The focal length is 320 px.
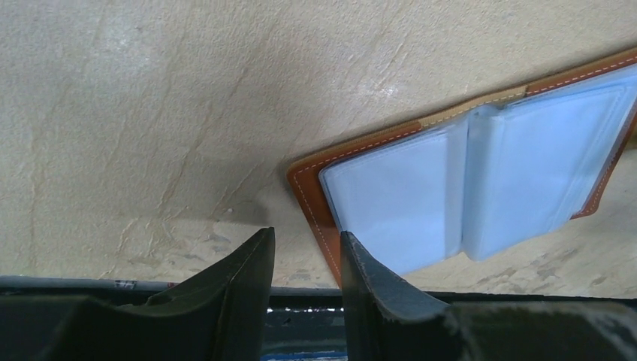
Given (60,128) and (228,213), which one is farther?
(228,213)

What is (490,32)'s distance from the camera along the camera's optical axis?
0.376ft

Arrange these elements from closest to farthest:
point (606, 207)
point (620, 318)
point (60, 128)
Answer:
point (620, 318) < point (60, 128) < point (606, 207)

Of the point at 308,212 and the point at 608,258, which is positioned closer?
the point at 308,212

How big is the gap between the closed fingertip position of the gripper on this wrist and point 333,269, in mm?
44

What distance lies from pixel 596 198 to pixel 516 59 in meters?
0.113

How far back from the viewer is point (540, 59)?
0.411ft

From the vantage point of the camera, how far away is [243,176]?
13.5 cm

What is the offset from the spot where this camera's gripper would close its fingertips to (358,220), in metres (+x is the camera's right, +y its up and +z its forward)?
(0.024, 0.007, 0.004)

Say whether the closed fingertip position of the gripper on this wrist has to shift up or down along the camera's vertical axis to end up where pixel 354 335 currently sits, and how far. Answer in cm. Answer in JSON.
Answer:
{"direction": "down", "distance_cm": 2.0}

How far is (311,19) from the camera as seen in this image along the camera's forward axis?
0.101 meters

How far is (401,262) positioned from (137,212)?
0.136 meters

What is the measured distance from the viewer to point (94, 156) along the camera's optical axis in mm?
118

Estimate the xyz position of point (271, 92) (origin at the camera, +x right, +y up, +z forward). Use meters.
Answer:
(-0.019, 0.032, 0.115)

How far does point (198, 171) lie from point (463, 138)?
11.0 centimetres

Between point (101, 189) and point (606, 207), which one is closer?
point (101, 189)

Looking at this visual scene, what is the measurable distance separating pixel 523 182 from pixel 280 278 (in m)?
0.137

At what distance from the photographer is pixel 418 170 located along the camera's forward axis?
139 mm

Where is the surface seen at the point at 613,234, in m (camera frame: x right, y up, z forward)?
(0.203, -0.036, 0.223)

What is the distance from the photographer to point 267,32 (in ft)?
0.334

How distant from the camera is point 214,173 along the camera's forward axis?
132 mm

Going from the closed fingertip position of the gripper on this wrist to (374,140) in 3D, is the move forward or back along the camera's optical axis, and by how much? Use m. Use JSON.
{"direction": "back", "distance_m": 0.018}

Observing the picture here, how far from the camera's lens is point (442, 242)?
0.177m

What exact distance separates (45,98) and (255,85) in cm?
6.7

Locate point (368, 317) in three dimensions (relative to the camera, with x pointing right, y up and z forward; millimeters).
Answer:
(10, -29, 70)

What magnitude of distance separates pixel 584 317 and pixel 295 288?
17.6 cm

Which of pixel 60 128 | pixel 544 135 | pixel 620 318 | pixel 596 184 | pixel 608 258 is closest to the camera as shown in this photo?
pixel 620 318
